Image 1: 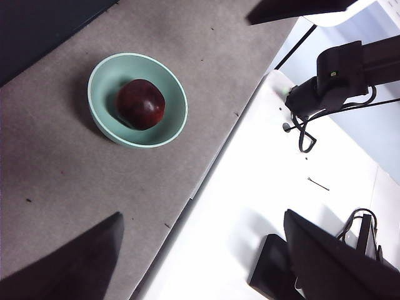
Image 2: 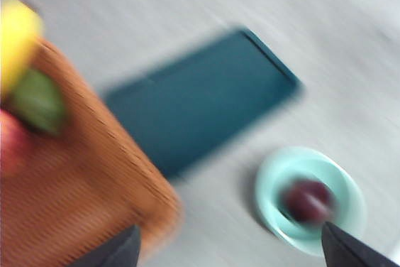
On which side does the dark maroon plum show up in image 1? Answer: Left.
